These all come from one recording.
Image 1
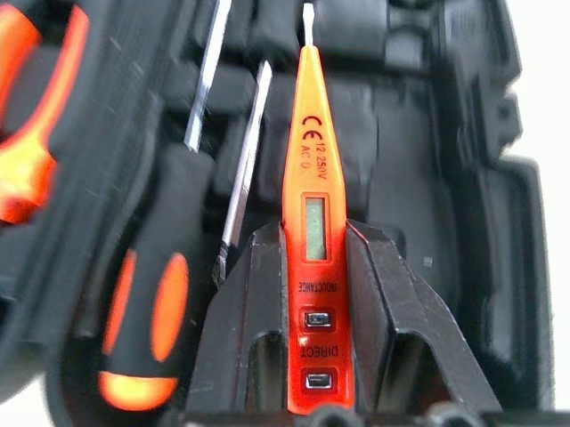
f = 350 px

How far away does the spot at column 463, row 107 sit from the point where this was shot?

Approximately 13.5cm

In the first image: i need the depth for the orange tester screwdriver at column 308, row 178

Approximately 9.3cm

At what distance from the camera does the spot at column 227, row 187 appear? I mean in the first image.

Approximately 12.3cm

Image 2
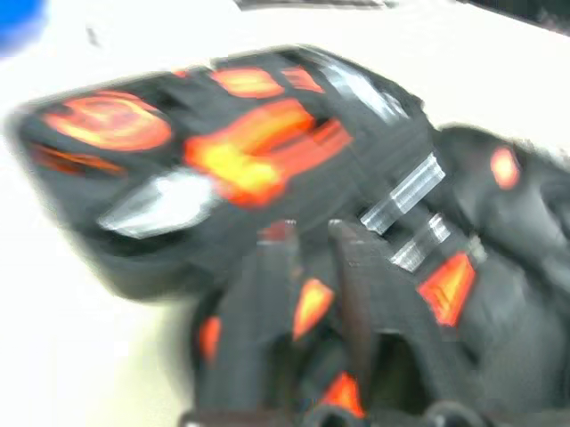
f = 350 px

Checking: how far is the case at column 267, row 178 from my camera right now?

Approximately 17.0cm

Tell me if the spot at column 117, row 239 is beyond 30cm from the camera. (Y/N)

N

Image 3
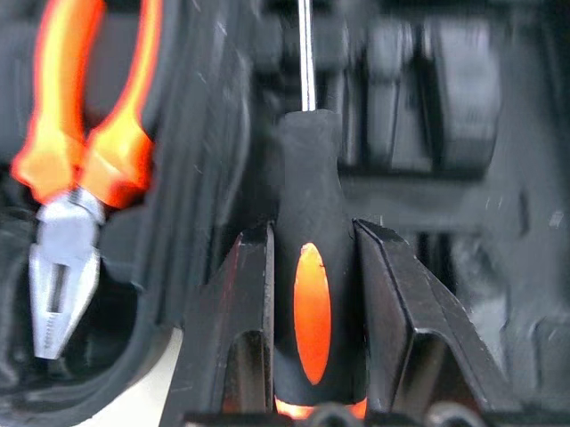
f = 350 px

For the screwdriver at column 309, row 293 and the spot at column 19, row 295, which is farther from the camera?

The spot at column 19, row 295

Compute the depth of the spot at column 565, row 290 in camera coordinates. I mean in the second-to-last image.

Approximately 16.9cm

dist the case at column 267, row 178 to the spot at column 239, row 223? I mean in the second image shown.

Approximately 3.1cm

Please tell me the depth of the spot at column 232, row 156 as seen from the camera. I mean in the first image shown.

Approximately 12.6cm

